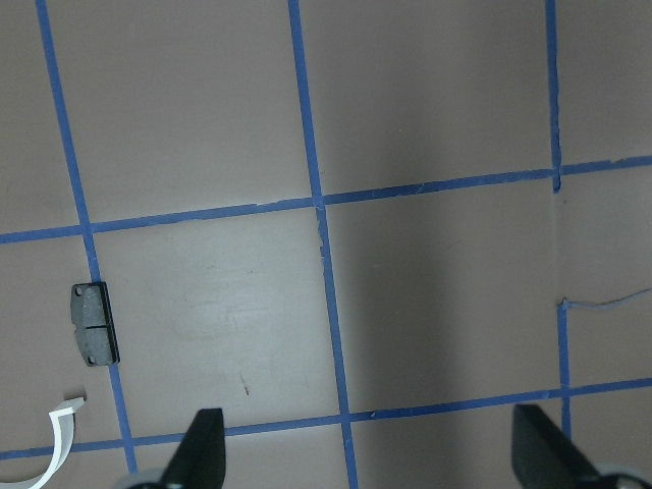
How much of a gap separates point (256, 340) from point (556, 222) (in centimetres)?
33.5

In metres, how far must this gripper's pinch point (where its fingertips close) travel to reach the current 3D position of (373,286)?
0.336

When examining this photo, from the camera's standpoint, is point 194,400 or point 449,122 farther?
point 194,400

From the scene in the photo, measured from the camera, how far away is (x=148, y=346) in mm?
503

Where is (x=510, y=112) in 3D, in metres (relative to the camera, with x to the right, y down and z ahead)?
(0.180, -0.132, 0.467)

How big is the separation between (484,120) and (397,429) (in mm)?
339

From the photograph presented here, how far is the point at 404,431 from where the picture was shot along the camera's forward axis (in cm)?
52.0

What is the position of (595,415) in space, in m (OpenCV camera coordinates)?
(0.294, 0.186, 0.519)

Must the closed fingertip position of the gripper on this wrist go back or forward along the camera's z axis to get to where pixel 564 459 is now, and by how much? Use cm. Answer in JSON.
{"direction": "back", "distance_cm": 4.8}

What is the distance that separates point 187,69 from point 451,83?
25.7 cm

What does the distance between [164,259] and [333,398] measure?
233 mm

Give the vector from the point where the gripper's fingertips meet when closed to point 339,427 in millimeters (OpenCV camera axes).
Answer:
(0, 141, 358)

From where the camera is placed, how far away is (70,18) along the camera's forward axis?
0.449 meters

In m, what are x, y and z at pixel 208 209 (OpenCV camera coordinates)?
(-0.122, -0.038, 0.480)

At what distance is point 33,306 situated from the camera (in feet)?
1.623

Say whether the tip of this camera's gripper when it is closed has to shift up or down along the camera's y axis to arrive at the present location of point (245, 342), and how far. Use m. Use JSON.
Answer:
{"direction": "down", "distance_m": 0.045}

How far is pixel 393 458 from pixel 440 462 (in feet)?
0.172

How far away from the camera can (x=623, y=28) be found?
1.493 feet

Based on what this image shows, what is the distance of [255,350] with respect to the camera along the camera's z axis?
50.4 cm

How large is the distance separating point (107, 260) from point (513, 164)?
0.425 metres

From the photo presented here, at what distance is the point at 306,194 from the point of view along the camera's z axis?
47.8 centimetres

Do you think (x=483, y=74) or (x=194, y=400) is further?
(x=194, y=400)

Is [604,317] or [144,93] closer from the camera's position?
[144,93]

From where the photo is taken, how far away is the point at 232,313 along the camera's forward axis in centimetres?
49.7

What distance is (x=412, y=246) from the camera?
487 millimetres
